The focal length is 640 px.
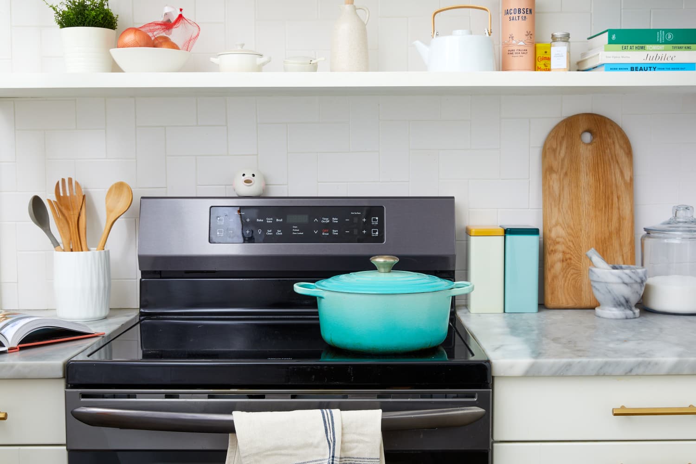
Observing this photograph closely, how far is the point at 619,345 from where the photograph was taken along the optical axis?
1.35 m

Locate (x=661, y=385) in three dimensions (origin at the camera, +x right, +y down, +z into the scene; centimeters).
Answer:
(62, 30, 127)

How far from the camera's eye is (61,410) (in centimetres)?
126

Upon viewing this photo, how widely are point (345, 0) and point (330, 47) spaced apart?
13 cm

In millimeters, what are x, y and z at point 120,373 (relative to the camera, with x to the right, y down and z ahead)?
(-432, 269, 1215)

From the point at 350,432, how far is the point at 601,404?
1.67 feet

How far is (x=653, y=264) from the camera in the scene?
1738mm

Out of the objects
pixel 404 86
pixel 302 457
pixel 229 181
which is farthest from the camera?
pixel 229 181

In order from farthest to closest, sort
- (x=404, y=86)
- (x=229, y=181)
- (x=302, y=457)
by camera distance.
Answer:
(x=229, y=181)
(x=404, y=86)
(x=302, y=457)

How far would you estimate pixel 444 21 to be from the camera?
178cm

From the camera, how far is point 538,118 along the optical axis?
1.81 metres

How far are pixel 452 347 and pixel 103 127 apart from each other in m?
1.14

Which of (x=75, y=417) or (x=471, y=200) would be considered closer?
(x=75, y=417)

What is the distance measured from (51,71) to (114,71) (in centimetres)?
17

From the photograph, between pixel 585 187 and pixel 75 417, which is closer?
pixel 75 417

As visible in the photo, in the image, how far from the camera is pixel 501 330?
151cm

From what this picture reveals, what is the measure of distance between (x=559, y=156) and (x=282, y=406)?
3.53 feet

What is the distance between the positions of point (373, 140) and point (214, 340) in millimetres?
733

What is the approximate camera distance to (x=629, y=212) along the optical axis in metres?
1.79

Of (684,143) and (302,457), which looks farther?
(684,143)

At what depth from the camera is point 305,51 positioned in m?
1.78

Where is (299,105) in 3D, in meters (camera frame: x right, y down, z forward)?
(-0.14, -0.36, 1.80)

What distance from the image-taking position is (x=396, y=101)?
1803 millimetres
